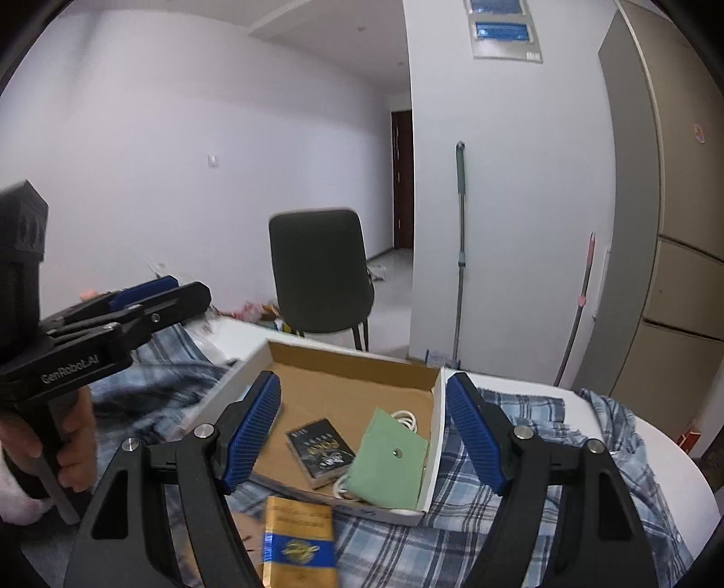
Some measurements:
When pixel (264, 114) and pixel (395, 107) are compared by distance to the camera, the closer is pixel (264, 114).
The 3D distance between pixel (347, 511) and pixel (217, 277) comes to 1.9 m.
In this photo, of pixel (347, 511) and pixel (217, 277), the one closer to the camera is pixel (347, 511).
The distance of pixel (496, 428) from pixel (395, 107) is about 4.5 m.
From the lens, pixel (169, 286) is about 0.2 m away.
